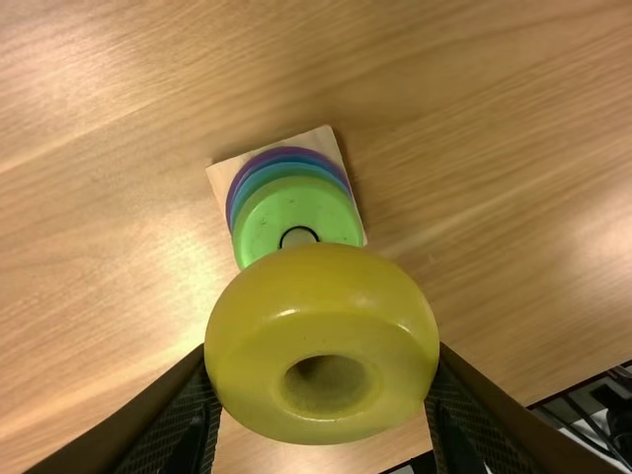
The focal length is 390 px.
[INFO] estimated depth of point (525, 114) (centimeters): 27
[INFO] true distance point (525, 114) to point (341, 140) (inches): 5
